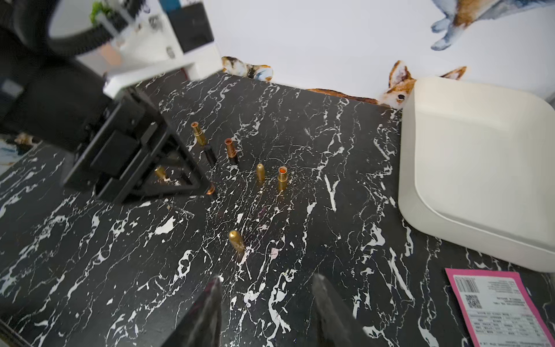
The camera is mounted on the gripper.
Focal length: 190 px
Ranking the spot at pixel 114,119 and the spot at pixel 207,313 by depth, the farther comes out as the spot at pixel 114,119.
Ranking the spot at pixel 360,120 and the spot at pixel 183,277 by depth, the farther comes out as the spot at pixel 360,120.
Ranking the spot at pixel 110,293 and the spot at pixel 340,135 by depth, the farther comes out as the spot at pixel 340,135.
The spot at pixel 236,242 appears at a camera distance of 0.307 meters.
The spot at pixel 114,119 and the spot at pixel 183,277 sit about 0.293 meters from each other.
